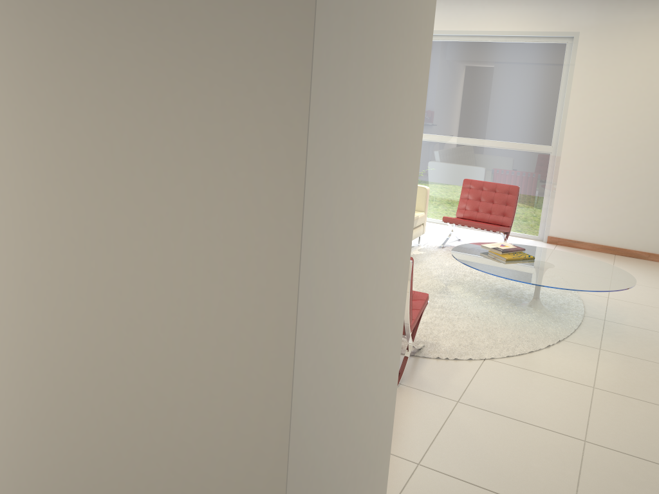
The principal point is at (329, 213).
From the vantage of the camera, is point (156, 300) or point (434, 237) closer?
point (156, 300)

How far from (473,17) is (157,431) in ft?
23.6

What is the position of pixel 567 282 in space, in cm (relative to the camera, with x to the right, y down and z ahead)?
(190, 55, 454)

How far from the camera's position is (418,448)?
114 inches

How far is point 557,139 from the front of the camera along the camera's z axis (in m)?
7.40

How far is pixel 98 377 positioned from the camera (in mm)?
1804

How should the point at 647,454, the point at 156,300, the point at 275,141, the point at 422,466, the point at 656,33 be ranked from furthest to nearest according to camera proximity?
1. the point at 656,33
2. the point at 647,454
3. the point at 422,466
4. the point at 156,300
5. the point at 275,141

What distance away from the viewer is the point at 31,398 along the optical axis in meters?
1.99

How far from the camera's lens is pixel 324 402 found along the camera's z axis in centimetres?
164

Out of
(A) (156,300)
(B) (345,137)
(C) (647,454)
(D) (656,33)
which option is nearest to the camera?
(B) (345,137)

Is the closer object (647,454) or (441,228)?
(647,454)

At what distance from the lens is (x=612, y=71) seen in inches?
274

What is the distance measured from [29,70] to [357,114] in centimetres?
103

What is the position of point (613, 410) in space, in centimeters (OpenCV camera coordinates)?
(170, 118, 341)

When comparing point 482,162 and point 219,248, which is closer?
point 219,248

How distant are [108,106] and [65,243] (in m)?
0.48

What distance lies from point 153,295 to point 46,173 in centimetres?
54

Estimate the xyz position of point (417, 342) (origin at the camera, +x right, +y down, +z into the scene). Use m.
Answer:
(0.64, 0.94, 4.14)

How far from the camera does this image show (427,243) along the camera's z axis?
7.13 m

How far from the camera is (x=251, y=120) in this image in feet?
4.54

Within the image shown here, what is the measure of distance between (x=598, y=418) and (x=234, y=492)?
2.54 metres

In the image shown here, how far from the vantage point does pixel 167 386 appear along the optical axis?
1.66 m

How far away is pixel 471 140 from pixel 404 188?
6.29 meters
